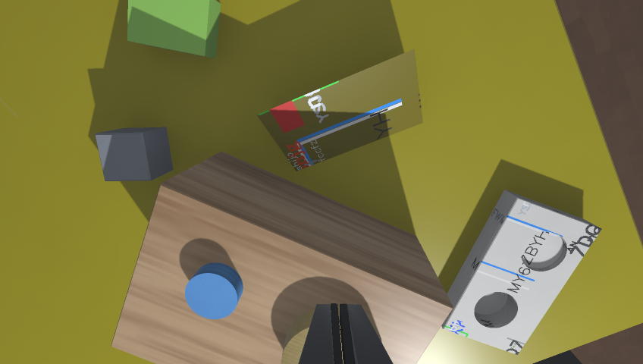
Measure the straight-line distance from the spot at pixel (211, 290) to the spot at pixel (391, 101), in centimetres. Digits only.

14

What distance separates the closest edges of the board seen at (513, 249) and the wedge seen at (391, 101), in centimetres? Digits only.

7

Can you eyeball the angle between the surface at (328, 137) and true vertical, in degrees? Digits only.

51

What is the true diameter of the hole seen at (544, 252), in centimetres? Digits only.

3

